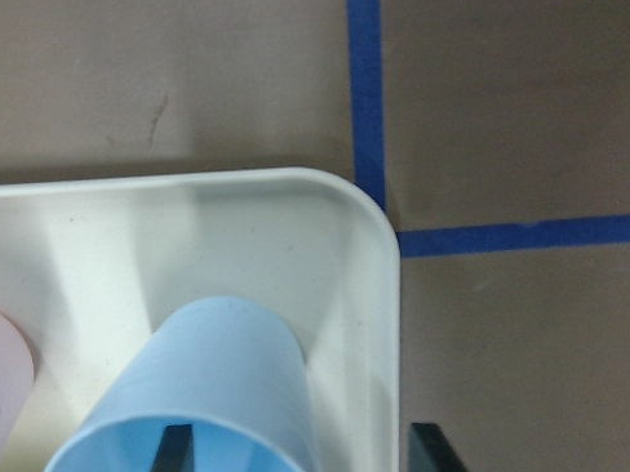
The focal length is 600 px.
The TCP must translate sideways to align with the pale-blue IKEA cup, by 2 cm left.
In the wrist camera frame, the gripper points at the pale-blue IKEA cup by going up.
